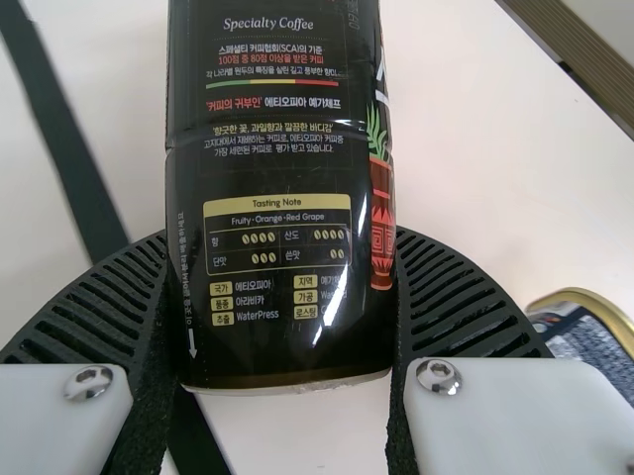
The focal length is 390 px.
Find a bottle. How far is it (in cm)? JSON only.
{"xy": [266, 178], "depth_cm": 8.6}
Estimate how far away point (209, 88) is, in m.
0.088
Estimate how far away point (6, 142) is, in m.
0.202
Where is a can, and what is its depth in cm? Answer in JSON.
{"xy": [585, 327], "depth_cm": 14.1}
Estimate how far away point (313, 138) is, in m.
0.088
